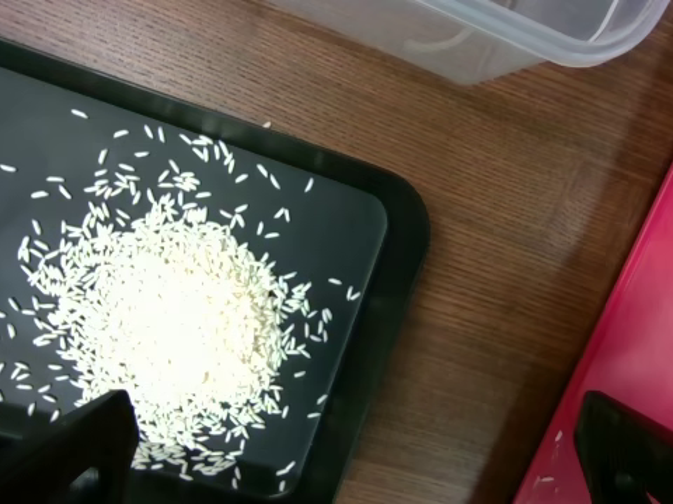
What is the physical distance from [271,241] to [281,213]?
1.4 cm

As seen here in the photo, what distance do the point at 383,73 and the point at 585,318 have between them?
0.160 meters

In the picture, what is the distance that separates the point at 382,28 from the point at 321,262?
10.4cm

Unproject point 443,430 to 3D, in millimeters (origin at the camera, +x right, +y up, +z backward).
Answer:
(57, -94, -236)

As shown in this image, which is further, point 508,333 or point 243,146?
point 508,333

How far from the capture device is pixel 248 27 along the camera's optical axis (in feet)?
0.653

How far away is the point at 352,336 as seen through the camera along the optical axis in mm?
221

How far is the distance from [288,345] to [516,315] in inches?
4.55

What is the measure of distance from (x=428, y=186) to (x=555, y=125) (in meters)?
0.068

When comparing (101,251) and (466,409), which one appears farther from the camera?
(466,409)

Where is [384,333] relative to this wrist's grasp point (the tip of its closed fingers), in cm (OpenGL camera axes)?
(2.0, -0.5, -12.3)

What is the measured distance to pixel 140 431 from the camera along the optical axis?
226 mm

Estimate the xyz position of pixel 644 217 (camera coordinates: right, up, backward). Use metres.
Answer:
(0.156, 0.017, -0.221)

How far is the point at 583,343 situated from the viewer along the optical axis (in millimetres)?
231

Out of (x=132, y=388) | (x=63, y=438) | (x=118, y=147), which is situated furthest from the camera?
(x=132, y=388)

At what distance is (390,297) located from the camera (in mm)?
215

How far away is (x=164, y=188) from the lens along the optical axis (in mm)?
205

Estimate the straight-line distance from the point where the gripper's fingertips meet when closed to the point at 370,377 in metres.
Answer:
0.129

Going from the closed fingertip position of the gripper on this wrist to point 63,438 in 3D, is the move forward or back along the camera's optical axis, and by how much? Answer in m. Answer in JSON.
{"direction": "back", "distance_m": 0.020}

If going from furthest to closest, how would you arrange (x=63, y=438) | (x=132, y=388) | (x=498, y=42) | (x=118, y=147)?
1. (x=132, y=388)
2. (x=118, y=147)
3. (x=498, y=42)
4. (x=63, y=438)

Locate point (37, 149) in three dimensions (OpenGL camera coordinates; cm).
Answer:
(-12.8, 4.4, -20.0)

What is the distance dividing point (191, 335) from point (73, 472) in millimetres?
142

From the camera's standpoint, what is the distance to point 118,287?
212mm

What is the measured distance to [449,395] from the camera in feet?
0.763

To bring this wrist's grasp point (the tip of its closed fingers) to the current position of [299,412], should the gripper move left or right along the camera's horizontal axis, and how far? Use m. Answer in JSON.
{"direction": "left", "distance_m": 0.022}

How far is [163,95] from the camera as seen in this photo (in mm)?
196
